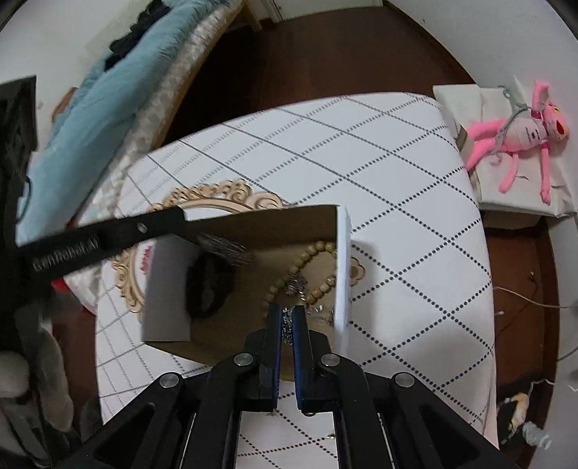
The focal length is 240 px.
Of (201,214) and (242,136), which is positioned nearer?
(201,214)

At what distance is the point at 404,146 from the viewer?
23.8 cm

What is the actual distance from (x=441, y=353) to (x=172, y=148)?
0.480m

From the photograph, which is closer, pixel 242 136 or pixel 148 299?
pixel 148 299

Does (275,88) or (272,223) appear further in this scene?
(275,88)

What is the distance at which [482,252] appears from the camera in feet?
0.574

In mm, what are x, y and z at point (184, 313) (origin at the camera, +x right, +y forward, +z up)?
(-116, 236, -85)

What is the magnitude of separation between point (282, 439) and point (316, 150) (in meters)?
0.321

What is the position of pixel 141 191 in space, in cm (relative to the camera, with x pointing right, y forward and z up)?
(-26.3, 36.9, 8.1)

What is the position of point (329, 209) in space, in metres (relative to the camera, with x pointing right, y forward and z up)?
(0.029, 0.170, 0.018)

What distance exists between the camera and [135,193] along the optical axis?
1.229ft

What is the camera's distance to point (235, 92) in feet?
3.733

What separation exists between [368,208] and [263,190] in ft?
0.395

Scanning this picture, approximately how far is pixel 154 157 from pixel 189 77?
1.683 feet

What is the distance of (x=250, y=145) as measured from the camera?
1.015 ft

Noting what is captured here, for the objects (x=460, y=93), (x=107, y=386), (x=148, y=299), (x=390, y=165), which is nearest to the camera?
(x=148, y=299)

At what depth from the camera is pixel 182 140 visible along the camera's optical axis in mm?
374

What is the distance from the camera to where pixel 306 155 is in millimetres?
274

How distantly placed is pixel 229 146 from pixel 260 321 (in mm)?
240

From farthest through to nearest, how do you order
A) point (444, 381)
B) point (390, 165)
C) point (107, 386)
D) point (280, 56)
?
1. point (280, 56)
2. point (107, 386)
3. point (390, 165)
4. point (444, 381)

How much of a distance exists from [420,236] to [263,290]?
0.162 meters

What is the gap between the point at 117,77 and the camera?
1.344ft

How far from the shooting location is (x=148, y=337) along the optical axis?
184mm
